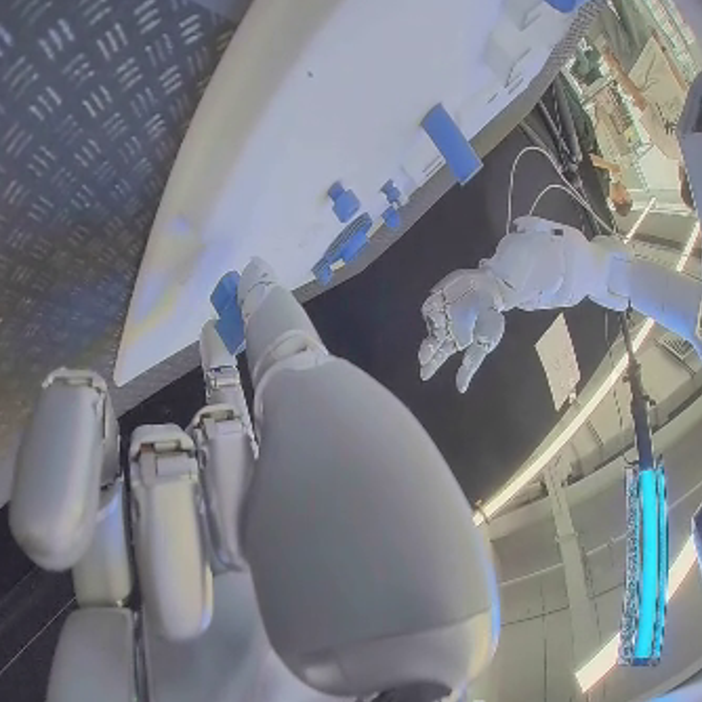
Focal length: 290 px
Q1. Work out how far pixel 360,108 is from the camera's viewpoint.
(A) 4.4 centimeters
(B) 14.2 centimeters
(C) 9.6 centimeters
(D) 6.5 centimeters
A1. (C)

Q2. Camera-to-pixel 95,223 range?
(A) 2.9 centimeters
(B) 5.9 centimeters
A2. (B)

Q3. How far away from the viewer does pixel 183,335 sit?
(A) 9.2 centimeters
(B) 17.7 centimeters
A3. (B)

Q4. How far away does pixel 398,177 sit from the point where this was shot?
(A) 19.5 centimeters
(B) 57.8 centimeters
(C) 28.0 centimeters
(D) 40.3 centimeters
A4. (C)

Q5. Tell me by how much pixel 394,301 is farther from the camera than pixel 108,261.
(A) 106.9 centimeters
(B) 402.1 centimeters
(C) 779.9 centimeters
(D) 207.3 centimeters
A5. (A)

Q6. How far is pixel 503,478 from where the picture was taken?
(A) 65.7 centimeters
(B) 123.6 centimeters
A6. (B)

